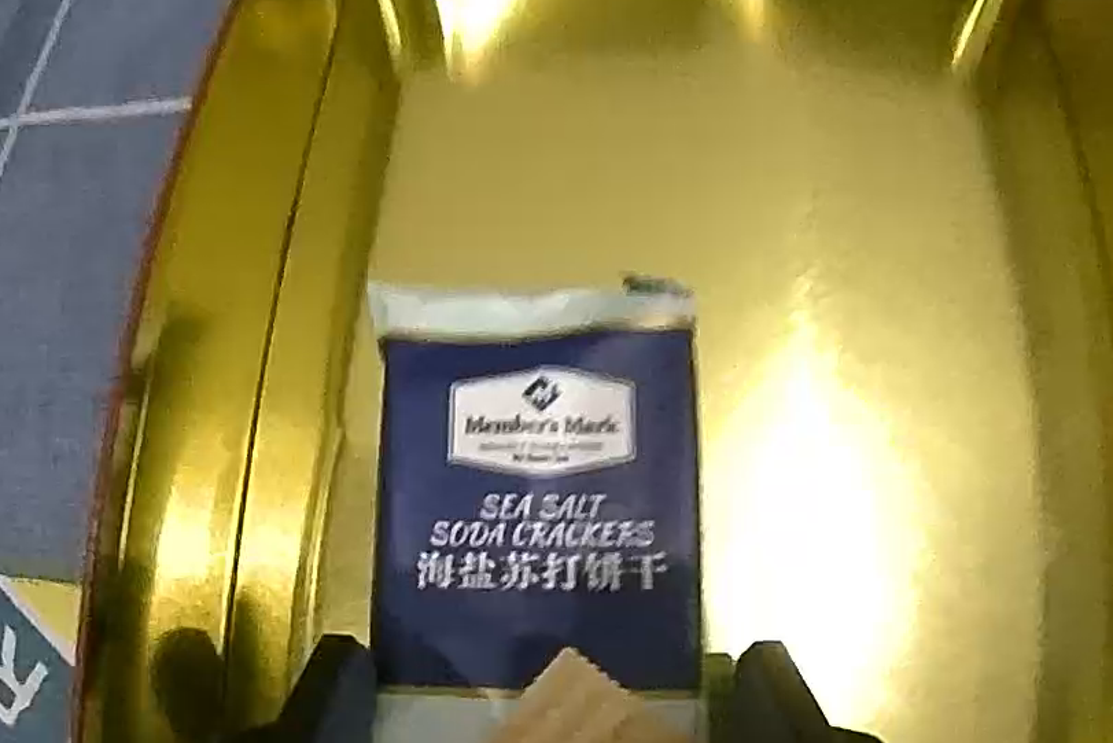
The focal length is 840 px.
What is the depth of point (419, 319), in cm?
14.5
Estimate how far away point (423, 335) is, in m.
0.14
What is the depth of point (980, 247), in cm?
15.5
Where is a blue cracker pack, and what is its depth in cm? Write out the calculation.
Location: (538, 543)
Opposite edges: (371, 630), (699, 630)
Span in the image = 699 - 371 = 328 px
Actual span: about 5.1 cm
Depth = focal length * actual span / span in the image = 840 * 5.1 / 328 = 13.1 cm
